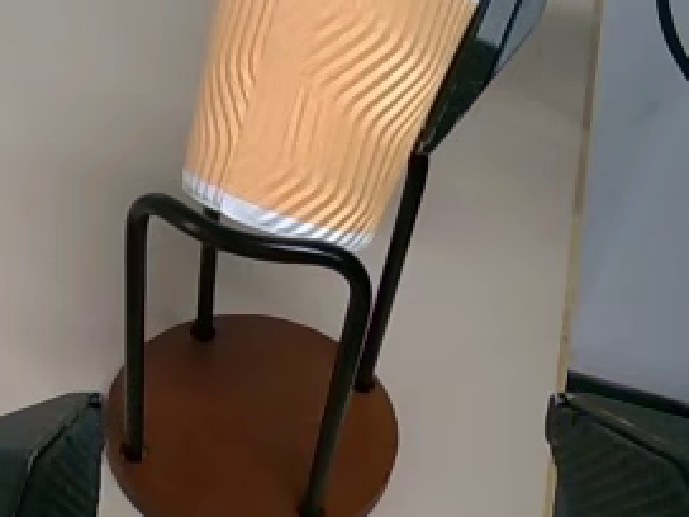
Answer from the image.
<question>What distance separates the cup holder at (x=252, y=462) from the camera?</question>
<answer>Looks like 13.6 inches.</answer>
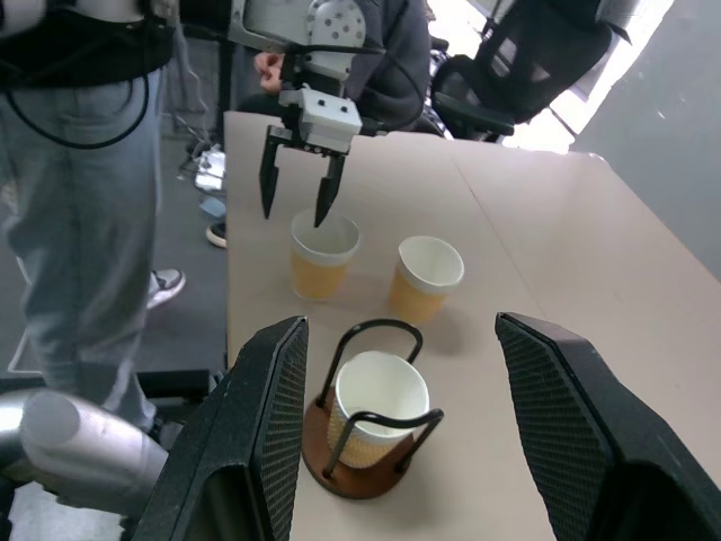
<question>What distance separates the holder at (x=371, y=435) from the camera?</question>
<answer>Looks like 12.8 inches.</answer>
